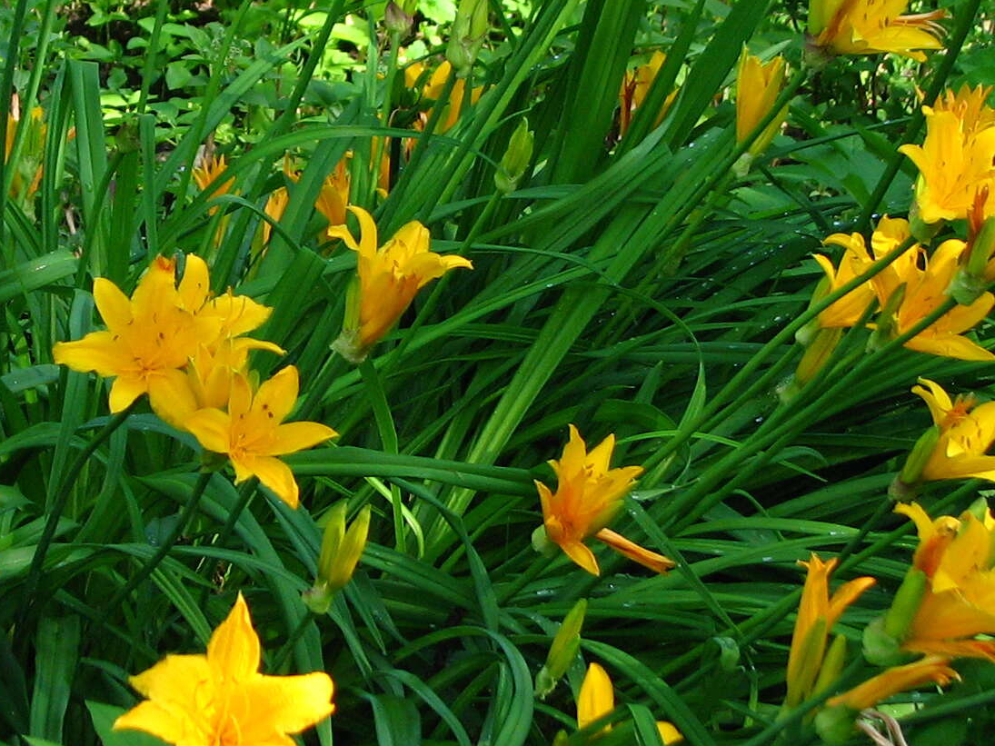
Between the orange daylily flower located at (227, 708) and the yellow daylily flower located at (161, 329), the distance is 18 centimetres.
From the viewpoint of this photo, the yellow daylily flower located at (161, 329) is 114 centimetres away.
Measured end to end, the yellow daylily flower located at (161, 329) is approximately 9 centimetres.
